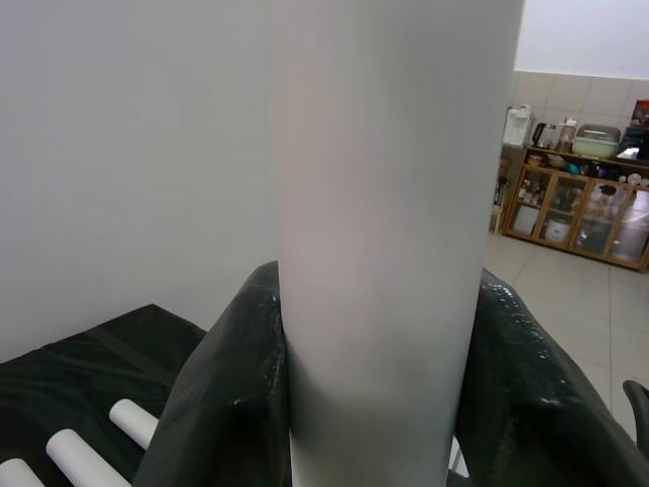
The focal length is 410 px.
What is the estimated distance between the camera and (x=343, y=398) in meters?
0.063

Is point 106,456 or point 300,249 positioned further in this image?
point 106,456

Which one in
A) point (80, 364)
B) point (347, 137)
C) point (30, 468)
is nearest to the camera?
point (347, 137)

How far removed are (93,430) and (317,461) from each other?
1.575 feet

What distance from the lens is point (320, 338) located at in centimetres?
6.1

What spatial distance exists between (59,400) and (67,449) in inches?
4.18

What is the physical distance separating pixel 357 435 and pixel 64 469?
0.446 m

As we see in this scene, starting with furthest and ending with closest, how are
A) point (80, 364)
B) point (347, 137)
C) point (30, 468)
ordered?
point (80, 364), point (30, 468), point (347, 137)

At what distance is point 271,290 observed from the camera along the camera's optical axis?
0.239 feet

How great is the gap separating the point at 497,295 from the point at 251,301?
4.2 centimetres

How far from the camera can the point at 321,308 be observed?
5.9cm

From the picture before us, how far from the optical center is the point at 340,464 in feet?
0.227

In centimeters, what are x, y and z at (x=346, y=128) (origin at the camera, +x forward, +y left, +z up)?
(5.4, -0.2, 1.5)

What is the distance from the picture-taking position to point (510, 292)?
0.237 feet

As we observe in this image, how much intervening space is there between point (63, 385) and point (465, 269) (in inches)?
23.48

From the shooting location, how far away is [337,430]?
0.218 ft

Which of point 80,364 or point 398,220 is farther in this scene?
point 80,364

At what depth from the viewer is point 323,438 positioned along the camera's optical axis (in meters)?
0.068

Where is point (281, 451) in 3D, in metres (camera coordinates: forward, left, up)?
(0.062, 0.007, -0.031)

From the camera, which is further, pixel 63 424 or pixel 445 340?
pixel 63 424

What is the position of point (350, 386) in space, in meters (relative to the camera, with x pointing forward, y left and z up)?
(0.062, -0.003, -0.021)

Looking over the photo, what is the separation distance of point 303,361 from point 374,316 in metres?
0.015

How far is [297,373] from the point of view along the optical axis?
6.7 centimetres
